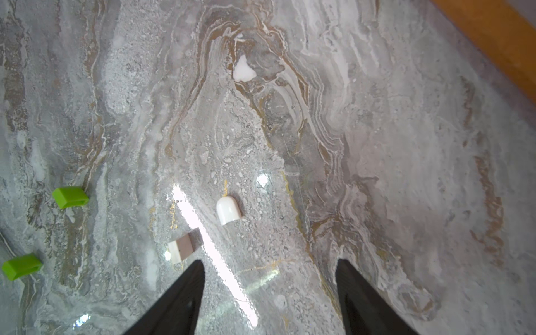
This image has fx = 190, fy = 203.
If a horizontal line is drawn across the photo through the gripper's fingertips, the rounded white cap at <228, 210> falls above it.
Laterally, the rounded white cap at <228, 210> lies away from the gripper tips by 3.2 cm left.
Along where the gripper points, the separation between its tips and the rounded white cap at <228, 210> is 5.4 cm.
